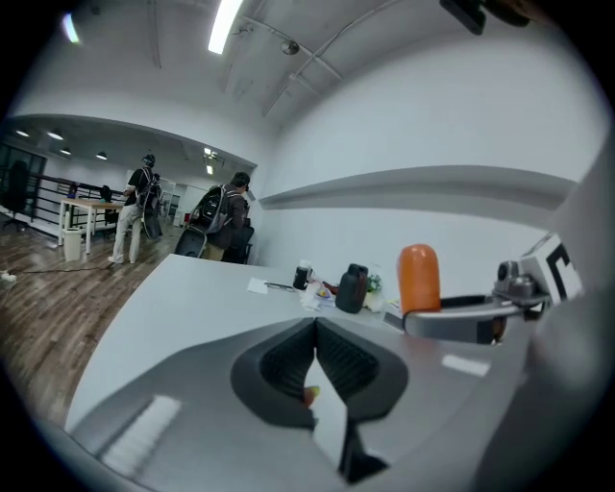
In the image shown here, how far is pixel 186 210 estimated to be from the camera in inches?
140.52

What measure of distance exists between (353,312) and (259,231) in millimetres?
2202

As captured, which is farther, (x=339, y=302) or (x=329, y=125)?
(x=329, y=125)

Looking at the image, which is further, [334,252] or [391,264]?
[334,252]

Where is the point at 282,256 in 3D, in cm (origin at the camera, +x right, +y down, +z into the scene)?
(-31.7, 12.1, 164.2)

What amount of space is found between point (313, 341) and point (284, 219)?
1.748 m

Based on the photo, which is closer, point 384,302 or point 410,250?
point 410,250

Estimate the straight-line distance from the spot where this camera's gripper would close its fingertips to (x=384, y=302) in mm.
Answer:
568

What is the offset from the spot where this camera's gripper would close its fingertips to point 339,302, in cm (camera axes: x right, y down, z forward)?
(12.7, 20.1, 51.0)

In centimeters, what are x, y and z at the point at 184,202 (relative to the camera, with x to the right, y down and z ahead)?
(-377.9, -130.7, 346.6)

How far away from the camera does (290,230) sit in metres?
1.613

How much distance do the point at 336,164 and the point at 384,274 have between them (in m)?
0.823

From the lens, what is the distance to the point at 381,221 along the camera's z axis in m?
0.800

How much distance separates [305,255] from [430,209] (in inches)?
39.43

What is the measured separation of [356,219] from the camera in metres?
0.953

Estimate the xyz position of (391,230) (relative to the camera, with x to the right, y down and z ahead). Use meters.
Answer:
(0.457, -0.087, 0.746)

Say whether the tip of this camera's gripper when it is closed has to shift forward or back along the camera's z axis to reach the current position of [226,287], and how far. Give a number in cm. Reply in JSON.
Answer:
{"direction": "forward", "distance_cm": 41.6}

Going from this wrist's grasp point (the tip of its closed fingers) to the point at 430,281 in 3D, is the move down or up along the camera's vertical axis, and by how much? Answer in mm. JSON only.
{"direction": "up", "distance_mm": 19}

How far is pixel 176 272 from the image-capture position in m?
0.481

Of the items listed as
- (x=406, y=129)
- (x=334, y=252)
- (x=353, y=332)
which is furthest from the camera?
(x=334, y=252)

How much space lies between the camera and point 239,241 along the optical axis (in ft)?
7.263

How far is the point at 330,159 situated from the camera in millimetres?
1057

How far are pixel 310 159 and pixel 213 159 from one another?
4148 millimetres

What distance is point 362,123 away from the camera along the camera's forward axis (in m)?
0.840

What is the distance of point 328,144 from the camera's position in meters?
1.124

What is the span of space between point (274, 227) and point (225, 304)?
1640 mm

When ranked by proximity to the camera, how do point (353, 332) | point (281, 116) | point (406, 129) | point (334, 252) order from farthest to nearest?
point (281, 116) → point (334, 252) → point (406, 129) → point (353, 332)
